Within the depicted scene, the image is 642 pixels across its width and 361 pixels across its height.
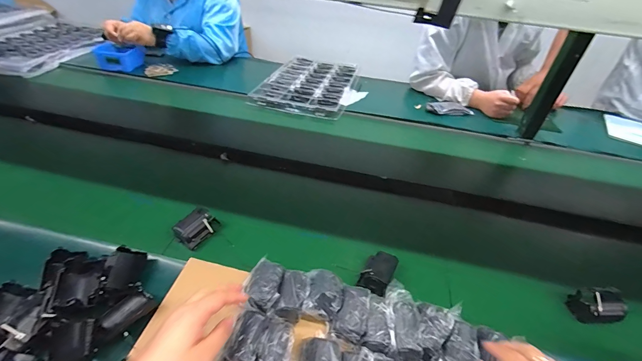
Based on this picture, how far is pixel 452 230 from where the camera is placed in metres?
0.73

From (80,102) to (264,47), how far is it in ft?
5.81

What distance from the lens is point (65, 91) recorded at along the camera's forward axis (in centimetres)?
104.7

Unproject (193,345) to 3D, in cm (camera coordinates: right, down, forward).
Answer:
(-12.5, 16.2, 30.3)

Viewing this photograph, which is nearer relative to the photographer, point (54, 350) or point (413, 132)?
point (54, 350)

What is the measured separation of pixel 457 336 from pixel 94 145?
1.00 meters

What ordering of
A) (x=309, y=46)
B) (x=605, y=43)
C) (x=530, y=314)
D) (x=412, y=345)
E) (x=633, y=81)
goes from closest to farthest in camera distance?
(x=412, y=345) < (x=530, y=314) < (x=633, y=81) < (x=605, y=43) < (x=309, y=46)

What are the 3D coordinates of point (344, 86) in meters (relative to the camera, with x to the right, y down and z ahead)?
(0.088, -0.348, 1.150)

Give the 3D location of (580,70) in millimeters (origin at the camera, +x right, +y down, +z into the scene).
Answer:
(1700, -721, 2022)

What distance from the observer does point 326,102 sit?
3.350 feet

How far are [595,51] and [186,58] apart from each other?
2.34 meters

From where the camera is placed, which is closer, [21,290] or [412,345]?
[412,345]

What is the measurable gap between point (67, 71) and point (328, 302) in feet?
4.30

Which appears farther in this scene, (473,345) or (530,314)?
(530,314)

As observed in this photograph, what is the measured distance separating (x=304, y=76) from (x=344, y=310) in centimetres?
96.3

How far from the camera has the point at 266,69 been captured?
1.32 m

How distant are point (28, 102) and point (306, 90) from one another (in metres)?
0.92

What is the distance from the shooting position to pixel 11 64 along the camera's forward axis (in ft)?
3.45

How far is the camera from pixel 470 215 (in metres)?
0.72

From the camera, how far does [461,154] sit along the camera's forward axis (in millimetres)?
955

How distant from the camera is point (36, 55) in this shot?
3.577 ft

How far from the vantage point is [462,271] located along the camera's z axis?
572 millimetres

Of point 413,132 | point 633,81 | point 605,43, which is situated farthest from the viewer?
point 605,43
